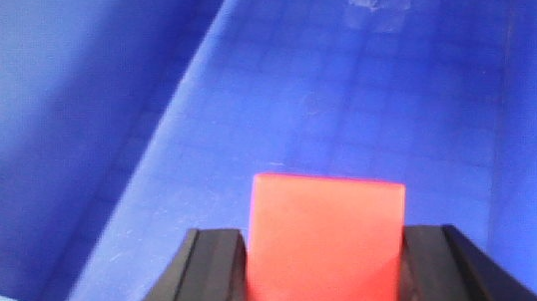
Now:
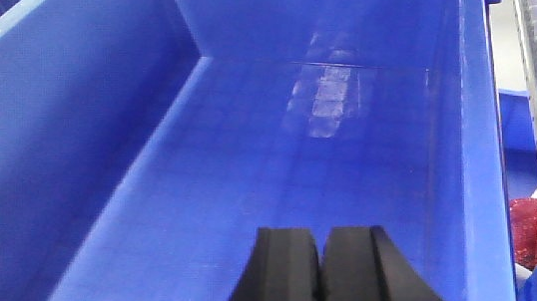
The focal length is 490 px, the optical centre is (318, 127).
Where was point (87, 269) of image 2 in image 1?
[159, 162]
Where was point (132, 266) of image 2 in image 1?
[201, 161]
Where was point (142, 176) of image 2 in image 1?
[204, 71]
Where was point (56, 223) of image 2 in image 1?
[126, 117]
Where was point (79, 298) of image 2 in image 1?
[155, 189]
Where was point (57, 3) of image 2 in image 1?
out of view
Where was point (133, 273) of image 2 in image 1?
[203, 168]
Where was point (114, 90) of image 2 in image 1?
out of view
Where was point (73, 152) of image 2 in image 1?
[135, 47]
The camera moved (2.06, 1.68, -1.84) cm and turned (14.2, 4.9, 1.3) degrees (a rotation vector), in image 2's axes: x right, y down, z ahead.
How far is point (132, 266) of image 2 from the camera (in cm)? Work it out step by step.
Match in image 1: (201, 161)
Lens distortion: small
Corrected for the turn = (201, 161) rotated by (-14.2, -4.9, -1.3) degrees = (150, 294)
Disparity in y = 294 - 266 = 28 px
Pixels from centre = 294 - 127 = 167 px
Depth = (focal length * move down - pixels from centre * move ahead) / disparity = (490 * 1.68 - 167 * (-1.84)) / 28 = (823.2 - (-307.28)) / 28 = 1130.48 / 28 = 40.4 cm
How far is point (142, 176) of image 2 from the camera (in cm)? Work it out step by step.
Match in image 1: (204, 71)
Lens distortion: small
Corrected for the turn = (204, 71) rotated by (-14.2, -4.9, -1.3) degrees = (158, 196)
Disparity in y = 196 - 176 = 20 px
Pixels from centre = 196 - 127 = 69 px
Depth = (focal length * move down - pixels from centre * move ahead) / disparity = (490 * 1.68 - 69 * (-1.84)) / 20 = (823.2 - (-126.96)) / 20 = 950.16 / 20 = 47.5 cm
